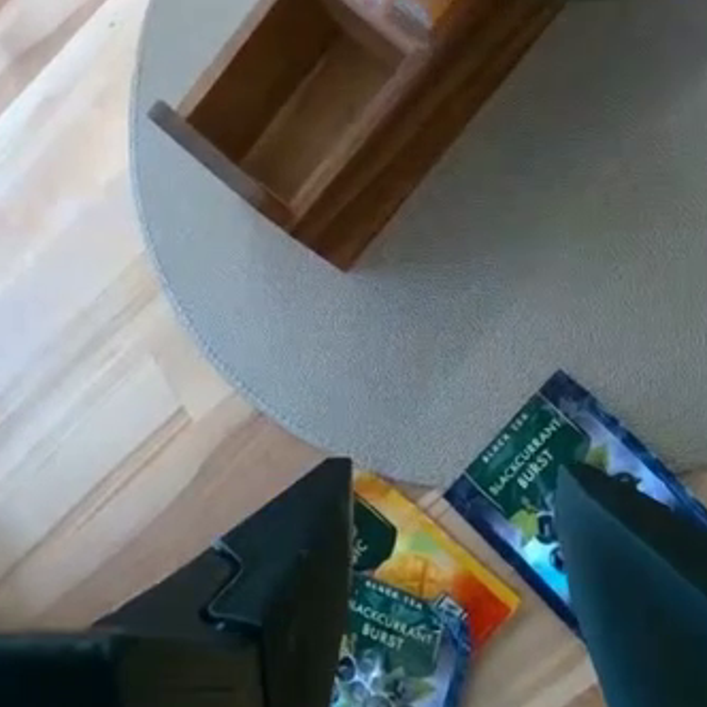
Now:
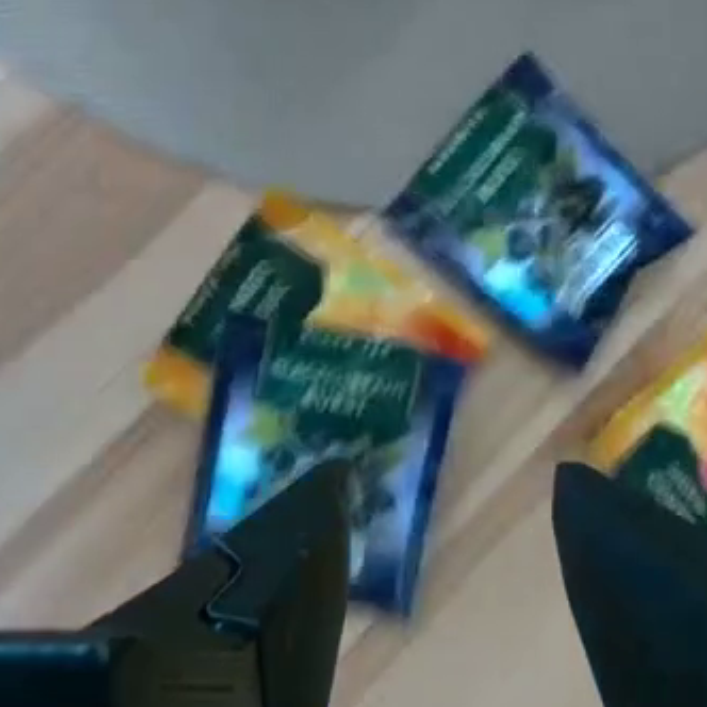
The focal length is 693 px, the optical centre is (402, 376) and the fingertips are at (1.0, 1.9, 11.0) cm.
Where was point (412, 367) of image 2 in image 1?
[438, 619]
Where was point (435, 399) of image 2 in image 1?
[457, 651]
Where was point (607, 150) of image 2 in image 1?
[640, 448]
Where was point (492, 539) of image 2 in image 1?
out of view
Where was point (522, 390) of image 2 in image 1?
[548, 656]
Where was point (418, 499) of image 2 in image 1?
out of view
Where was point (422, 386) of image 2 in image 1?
[446, 637]
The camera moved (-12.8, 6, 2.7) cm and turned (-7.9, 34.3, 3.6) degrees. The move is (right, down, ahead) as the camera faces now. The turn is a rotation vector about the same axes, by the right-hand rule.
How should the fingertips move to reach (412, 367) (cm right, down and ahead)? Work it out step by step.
Same point in image 1: (438, 619)
Lens distortion: small
Without the rotation = (438, 619) rotated by (7.9, -34.3, -3.6) degrees = (4, 554)
Disparity in x = 4 - 412 = -408 px
Pixels from centre = 4 - 402 = -398 px
Depth = (focal length × move right - pixels from centre × move ahead) / disparity = (693 × (-12.8) - (-398) × 2.7) / (-408) = (-8870.4 - (-1074.6)) / (-408) = -7795.8 / (-408) = 19.1 cm
Right of the camera = (x - centre x) × depth / focal length = (412 - 402) × 19.1 / 693 = 0.3 cm
Down from the camera = (y - centre y) × depth / focal length = (367 - 376) × 19.1 / 693 = -0.2 cm
Offset = (right, down, depth) - fingertips = (0.3, -0.2, 19.1) - (1.0, 1.9, 11.0) = (-0.7, -2.1, 8.1) cm
Between the fingers? no
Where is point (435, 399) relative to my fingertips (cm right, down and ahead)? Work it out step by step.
Same point in image 1: (457, 651)
Lens distortion: small
Without the rotation = (457, 651) rotated by (7.9, -34.3, -3.6) degrees = (31, 582)
Disparity in x = 31 - 435 = -404 px
Pixels from centre = 31 - 402 = -371 px
Depth = (focal length × move right - pixels from centre × move ahead) / disparity = (693 × (-12.8) - (-371) × 2.7) / (-404) = (-8870.4 - (-1001.7)) / (-404) = -7868.7 / (-404) = 19.5 cm
Right of the camera = (x - centre x) × depth / focal length = (435 - 402) × 19.5 / 693 = 0.9 cm
Down from the camera = (y - centre y) × depth / focal length = (399 - 376) × 19.5 / 693 = 0.6 cm
Offset = (right, down, depth) - fingertips = (0.9, 0.6, 19.5) - (1.0, 1.9, 11.0) = (-0.1, -1.3, 8.5) cm
Between the fingers? no
